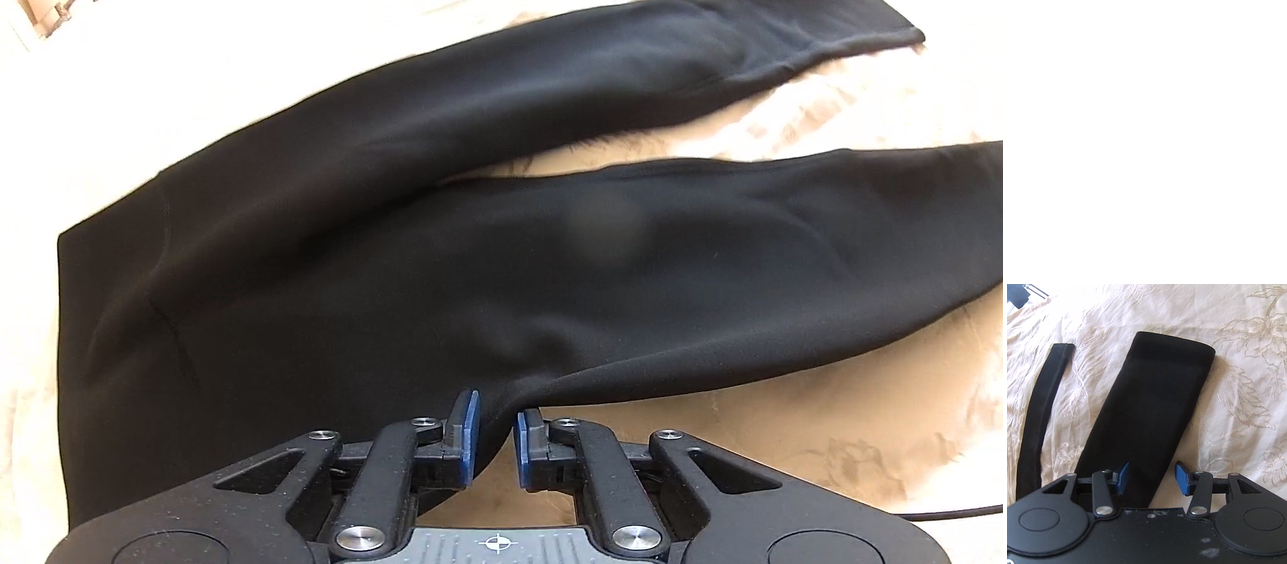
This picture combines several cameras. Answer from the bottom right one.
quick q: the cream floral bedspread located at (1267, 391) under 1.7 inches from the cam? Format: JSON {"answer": false}
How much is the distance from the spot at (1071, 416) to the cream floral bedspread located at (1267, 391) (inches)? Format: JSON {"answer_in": 9.1}
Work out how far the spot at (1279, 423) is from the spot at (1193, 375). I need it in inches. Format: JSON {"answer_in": 3.4}
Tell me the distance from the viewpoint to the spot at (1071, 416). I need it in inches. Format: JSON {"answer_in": 8.2}
